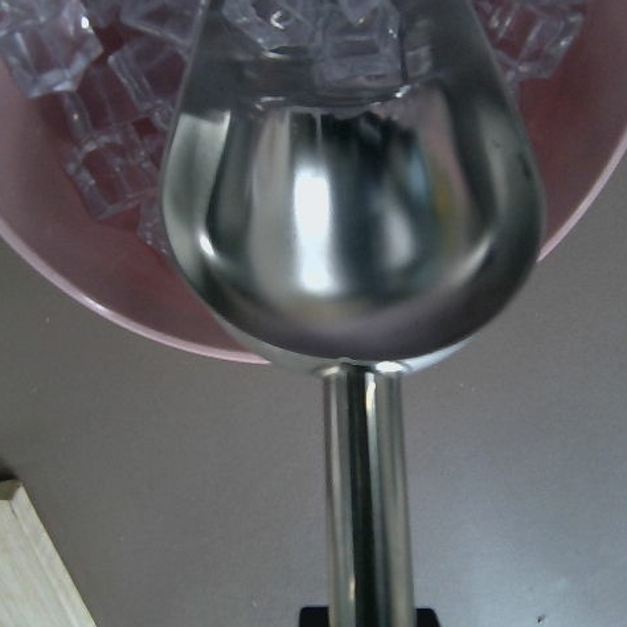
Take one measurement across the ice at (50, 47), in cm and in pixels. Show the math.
Physical size ≈ 2.9 cm
Edge pixels: (8, 67), (91, 29)
Size in pixels = sqrt((91 - 8)^2 + (67 - 29)^2) = 91 px
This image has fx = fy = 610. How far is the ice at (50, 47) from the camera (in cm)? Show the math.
Depth = focal length * physical size / size in pixels = 610 * 2.9 / 91 = 19.4 cm
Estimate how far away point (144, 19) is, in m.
0.190
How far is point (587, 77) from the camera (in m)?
0.196
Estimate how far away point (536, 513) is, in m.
0.370
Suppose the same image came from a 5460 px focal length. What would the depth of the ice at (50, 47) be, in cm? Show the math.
Depth = focal length * physical size / size in pixels = 5460 * 2.9 / 91 = 174.0 cm
